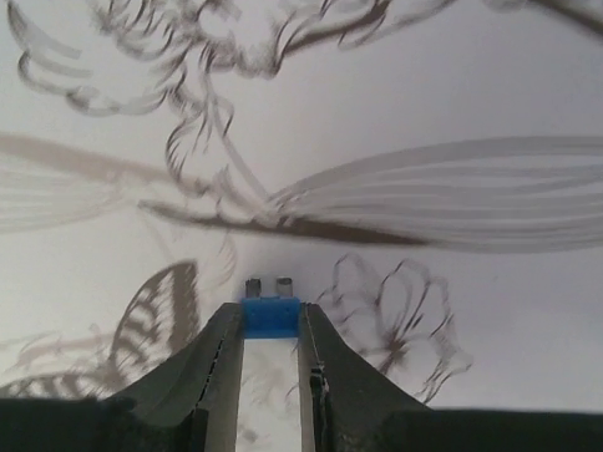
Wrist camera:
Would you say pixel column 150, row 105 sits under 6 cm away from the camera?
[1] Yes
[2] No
[2] No

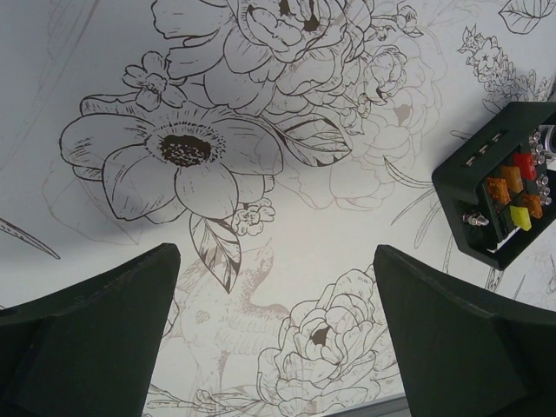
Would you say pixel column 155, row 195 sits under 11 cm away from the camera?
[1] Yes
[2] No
[2] No

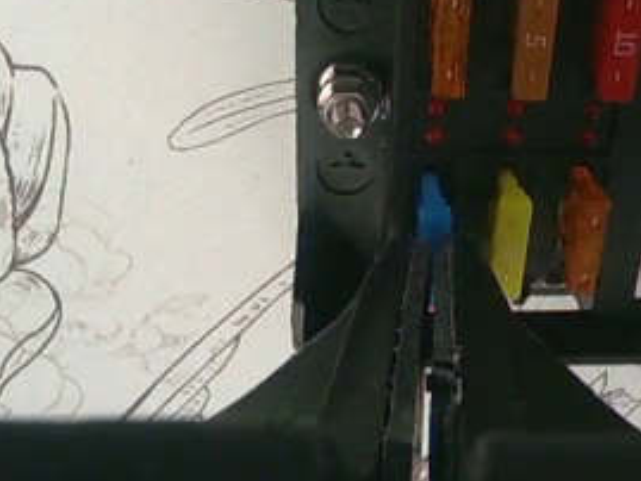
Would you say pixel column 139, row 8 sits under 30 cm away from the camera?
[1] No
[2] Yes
[2] Yes

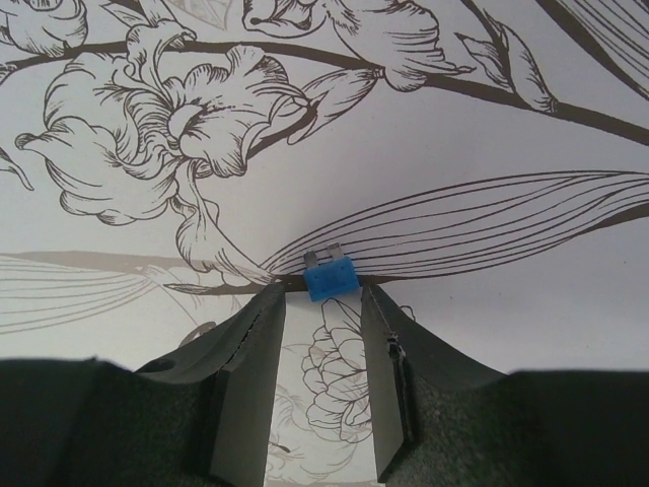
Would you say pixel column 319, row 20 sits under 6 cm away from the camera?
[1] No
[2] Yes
[1] No

